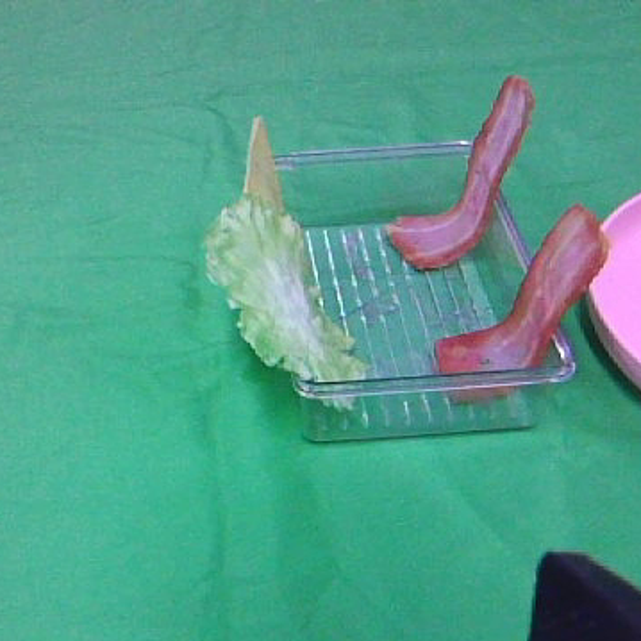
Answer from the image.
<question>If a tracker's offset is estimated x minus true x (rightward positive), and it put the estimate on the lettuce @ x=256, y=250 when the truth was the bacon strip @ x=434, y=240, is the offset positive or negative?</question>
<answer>Negative.</answer>
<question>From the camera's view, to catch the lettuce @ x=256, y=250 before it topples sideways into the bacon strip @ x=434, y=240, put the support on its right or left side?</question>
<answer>Right.</answer>
